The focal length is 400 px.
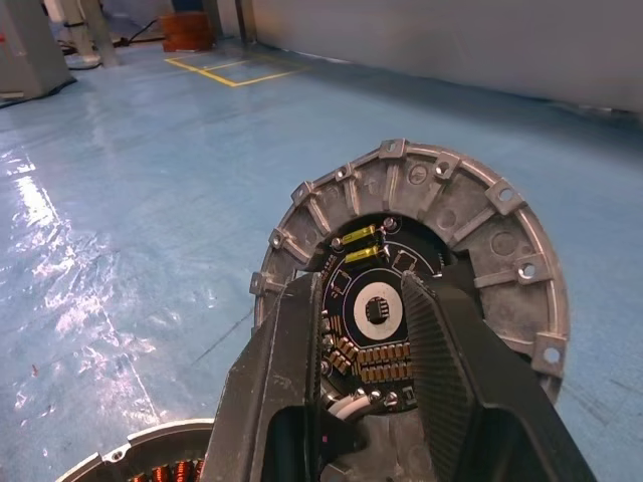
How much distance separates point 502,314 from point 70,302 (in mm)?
232

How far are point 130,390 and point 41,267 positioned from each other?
0.138 m

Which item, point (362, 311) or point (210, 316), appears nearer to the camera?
point (362, 311)

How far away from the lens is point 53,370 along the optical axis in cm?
19.0

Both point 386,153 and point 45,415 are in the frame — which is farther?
point 45,415

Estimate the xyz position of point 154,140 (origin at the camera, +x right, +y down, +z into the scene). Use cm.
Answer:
(-18.6, -11.7, 45.3)

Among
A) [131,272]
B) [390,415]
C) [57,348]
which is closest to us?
[390,415]

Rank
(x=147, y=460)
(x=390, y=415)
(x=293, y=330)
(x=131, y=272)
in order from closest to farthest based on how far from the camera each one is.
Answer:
(x=293, y=330) → (x=390, y=415) → (x=147, y=460) → (x=131, y=272)

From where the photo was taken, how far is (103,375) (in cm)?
18.4

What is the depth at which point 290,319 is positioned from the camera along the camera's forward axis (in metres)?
0.076

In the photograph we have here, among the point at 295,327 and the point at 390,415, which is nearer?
the point at 295,327

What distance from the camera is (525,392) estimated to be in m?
0.062

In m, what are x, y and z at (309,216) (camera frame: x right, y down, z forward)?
(-0.002, -0.008, 0.127)

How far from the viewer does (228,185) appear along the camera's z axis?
1.136ft

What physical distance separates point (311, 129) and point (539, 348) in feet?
1.317

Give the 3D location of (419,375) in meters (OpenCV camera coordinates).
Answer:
(0.021, 0.028, 0.083)

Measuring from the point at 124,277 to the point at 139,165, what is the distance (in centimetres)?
18.6

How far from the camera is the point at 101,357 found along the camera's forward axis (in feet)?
0.633

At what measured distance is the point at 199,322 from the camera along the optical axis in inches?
8.18

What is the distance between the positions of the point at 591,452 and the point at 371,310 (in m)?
0.107

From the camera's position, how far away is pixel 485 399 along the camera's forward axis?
0.060 metres

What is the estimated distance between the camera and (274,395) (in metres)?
0.062

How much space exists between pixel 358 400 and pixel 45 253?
26.2 centimetres
